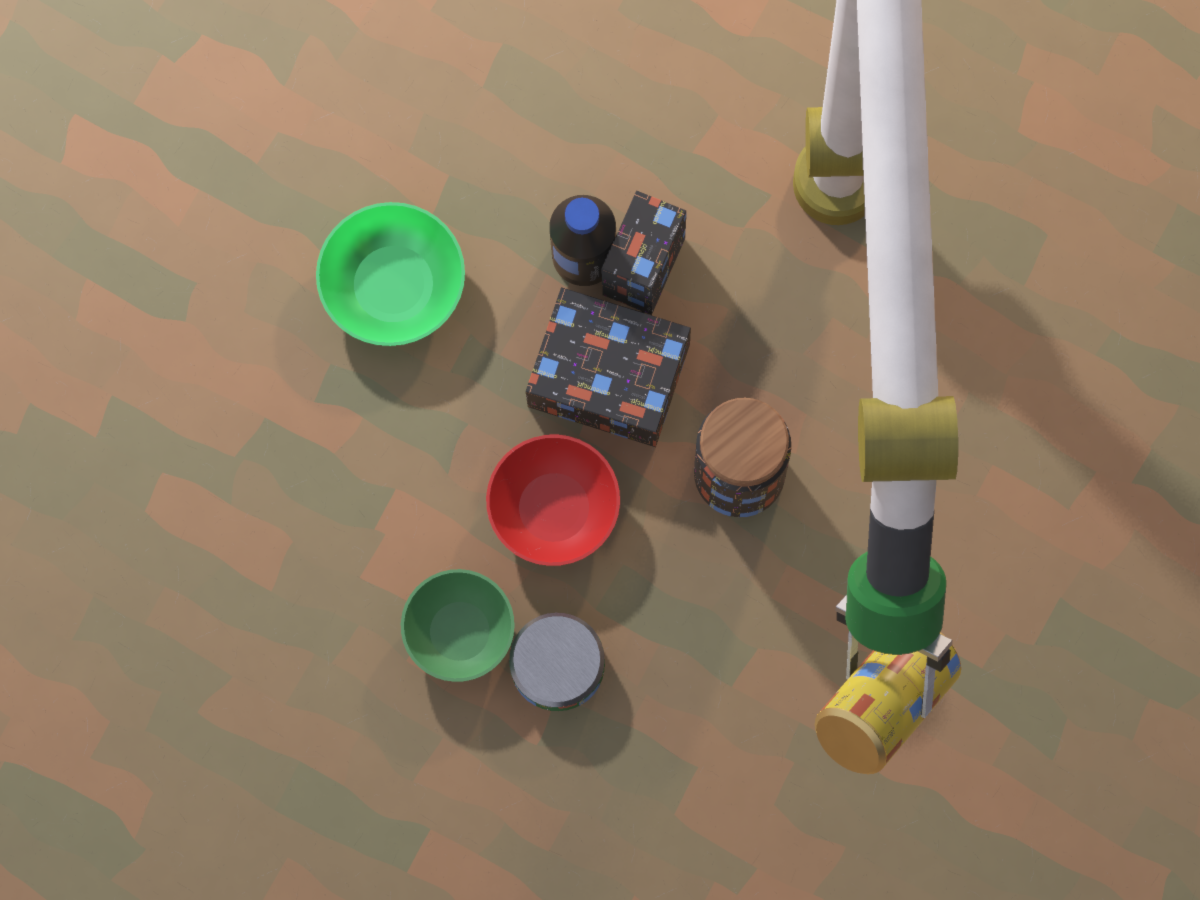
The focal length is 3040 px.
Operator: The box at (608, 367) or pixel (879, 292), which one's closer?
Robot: Pixel (879, 292)
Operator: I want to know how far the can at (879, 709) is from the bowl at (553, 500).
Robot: Approx. 0.50 metres
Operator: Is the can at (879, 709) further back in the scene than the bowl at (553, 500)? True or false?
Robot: False
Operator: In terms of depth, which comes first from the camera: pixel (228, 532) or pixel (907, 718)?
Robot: Pixel (907, 718)
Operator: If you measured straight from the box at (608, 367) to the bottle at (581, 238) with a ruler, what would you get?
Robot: Approx. 0.12 metres
